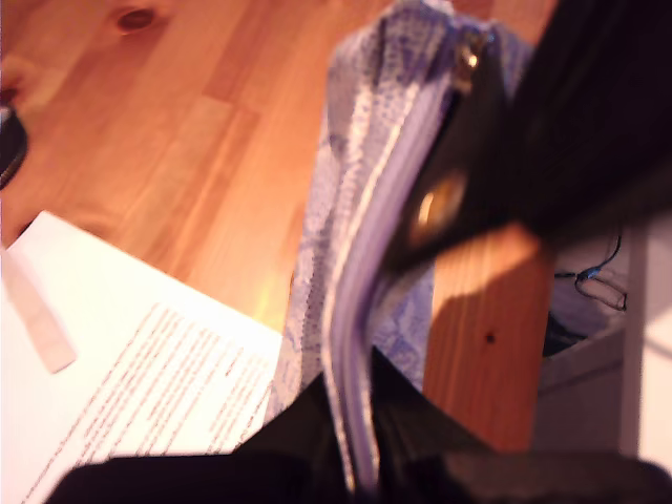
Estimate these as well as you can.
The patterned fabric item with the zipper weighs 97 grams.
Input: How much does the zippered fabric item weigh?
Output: 97 grams
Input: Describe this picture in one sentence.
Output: A dark gripper is close to a pale blue and white patterned fabric item with a zipper, above a wooden surface where a sheet of printed paper lies to the left.
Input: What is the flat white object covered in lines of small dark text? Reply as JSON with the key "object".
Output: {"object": "printed sheet of paper"}
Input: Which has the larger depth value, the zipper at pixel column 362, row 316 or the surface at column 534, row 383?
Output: surface at column 534, row 383
